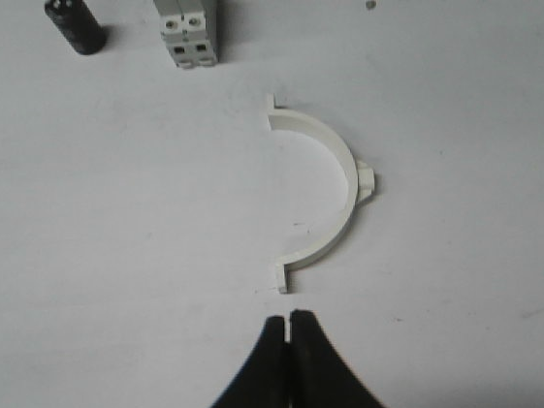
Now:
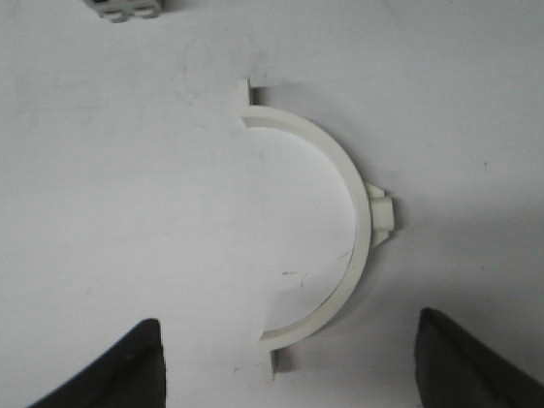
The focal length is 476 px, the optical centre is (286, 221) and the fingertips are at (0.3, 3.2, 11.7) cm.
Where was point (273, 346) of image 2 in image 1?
[285, 261]
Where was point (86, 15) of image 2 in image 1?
[168, 63]
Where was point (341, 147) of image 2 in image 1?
[338, 134]
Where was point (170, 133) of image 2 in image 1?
[217, 134]
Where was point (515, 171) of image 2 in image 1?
[463, 158]
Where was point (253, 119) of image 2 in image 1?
[277, 119]
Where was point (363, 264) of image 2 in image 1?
[351, 210]
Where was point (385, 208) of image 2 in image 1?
[368, 172]
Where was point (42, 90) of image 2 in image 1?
[131, 108]
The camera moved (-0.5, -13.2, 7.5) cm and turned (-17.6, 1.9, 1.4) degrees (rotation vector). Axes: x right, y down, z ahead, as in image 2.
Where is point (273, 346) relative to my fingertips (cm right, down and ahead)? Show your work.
Match in image 1: (285, 261)
Lens distortion: small
With the camera's turn undone = (285, 261) rotated by (17.6, -1.9, -1.4) degrees = (268, 113)
Disparity in y = 113 − 346 = -233 px
Pixels from centre = 113 − 221 = -108 px
Depth = (focal length × move down − pixels from centre × move ahead) ÷ disparity = (476 × (-13.2) − (-108) × 7.5) ÷ (-233) = (-6283.2 − (-810)) ÷ (-233) = -5473.2 ÷ (-233) = 23.5 cm
Right of the camera = (x − centre x) × depth ÷ focal length = (273 − 286) × 23.5 ÷ 476 = -0.6 cm
Down from the camera = (y − centre y) × depth ÷ focal length = (346 − 221) × 23.5 ÷ 476 = 6.2 cm
Offset = (right, down, depth) − fingertips = (-0.6, 6.2, 23.5) − (0.3, 3.2, 11.7) = (-0.9, 3.0, 11.8) cm
Between the fingers? no
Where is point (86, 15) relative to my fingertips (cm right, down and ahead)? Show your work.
Match in image 1: (168, 63)
Lens distortion: small
With the camera's turn undone = (168, 63) rotated by (17.6, -1.9, -1.4) degrees = (122, -123)
Disparity in y = -123 − 15 = -138 px
Pixels from centre = -123 − 221 = -344 px
Depth = (focal length × move down − pixels from centre × move ahead) ÷ disparity = (476 × (-13.2) − (-344) × 7.5) ÷ (-138) = (-6283.2 − (-2580)) ÷ (-138) = -3703.2 ÷ (-138) = 26.8 cm
Right of the camera ≈ -11.1 cm
Down from the camera ≈ -11.5 cm
Offset = (right, down, depth) − fingertips = (-11.1, -11.5, 26.8) − (0.3, 3.2, 11.7) = (-11.4, -14.7, 15.1) cm
Between the fingers? no
